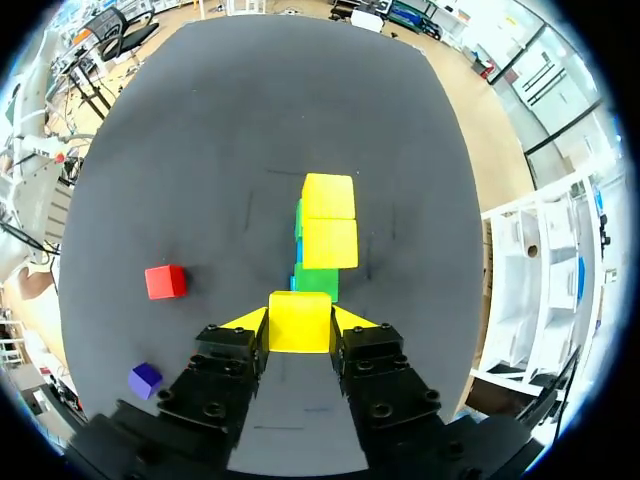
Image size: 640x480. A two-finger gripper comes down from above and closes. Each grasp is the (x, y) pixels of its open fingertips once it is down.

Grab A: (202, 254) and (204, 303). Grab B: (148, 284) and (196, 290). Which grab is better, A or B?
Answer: B

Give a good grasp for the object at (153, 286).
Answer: [[170, 258], [176, 305]]

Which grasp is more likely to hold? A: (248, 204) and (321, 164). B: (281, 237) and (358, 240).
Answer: B

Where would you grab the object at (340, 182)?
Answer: [[281, 276], [359, 191]]

